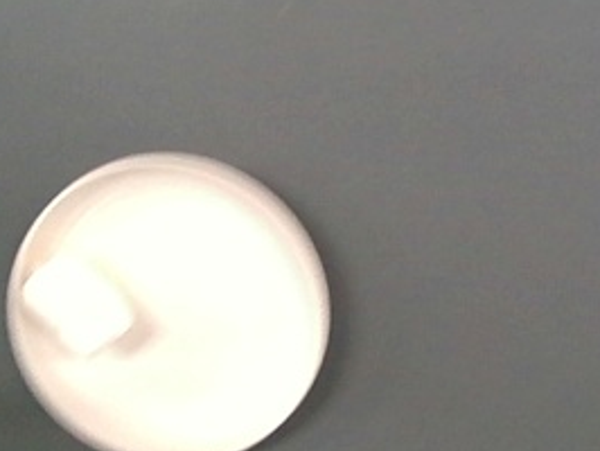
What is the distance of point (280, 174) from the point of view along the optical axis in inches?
21.82

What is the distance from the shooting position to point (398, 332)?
564 mm

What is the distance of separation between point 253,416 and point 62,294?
0.144 m

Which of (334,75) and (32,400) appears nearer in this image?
(334,75)

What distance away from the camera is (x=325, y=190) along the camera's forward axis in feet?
1.813

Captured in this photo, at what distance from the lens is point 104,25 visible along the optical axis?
0.549 metres

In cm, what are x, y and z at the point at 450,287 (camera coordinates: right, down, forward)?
(9.7, 4.0, 55.4)

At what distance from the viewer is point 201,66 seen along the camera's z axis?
547mm

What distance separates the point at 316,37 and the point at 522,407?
272 millimetres

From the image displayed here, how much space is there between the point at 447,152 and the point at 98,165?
0.221 meters

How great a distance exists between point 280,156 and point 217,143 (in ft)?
0.133

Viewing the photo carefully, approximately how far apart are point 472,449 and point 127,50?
339 millimetres

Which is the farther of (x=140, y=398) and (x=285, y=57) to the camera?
(x=140, y=398)

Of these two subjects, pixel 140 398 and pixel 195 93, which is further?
pixel 140 398

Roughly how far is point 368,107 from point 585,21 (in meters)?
0.141

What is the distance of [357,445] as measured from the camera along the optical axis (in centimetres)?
58.3

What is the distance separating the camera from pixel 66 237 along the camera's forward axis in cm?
57.4

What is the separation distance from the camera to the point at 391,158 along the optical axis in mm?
543

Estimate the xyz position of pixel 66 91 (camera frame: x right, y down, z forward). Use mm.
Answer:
(-144, -84, 561)

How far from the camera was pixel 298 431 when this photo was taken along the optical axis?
1.924 ft

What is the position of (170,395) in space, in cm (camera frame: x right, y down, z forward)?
(-8.4, 11.2, 58.9)
